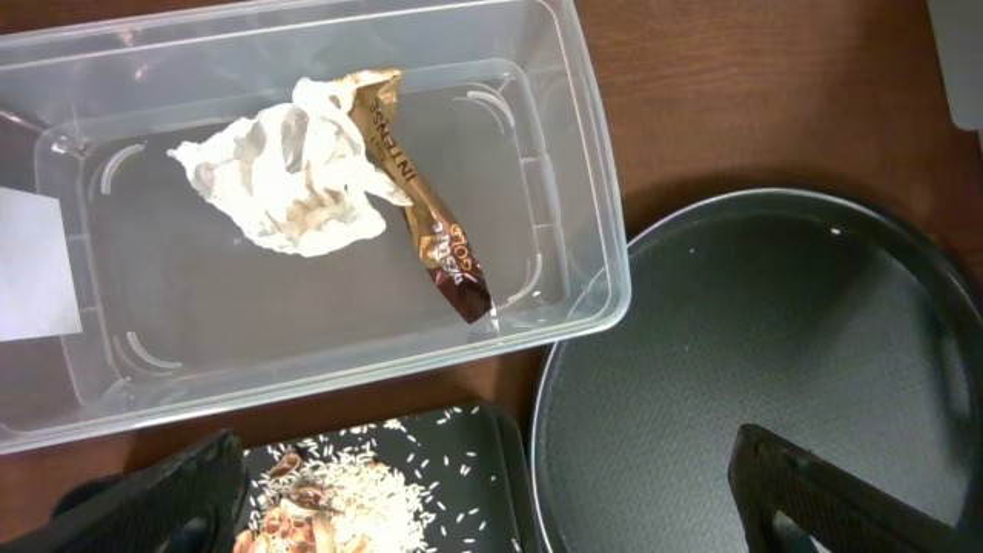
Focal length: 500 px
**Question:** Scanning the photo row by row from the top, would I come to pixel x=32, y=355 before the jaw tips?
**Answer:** Yes.

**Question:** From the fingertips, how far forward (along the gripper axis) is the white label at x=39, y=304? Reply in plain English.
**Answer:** Approx. 16 centimetres.

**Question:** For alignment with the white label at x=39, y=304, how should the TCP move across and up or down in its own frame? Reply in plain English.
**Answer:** Go 25 centimetres left and 6 centimetres down.

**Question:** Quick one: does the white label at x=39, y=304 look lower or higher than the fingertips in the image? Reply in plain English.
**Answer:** In the image, the white label at x=39, y=304 appears higher than the fingertips.

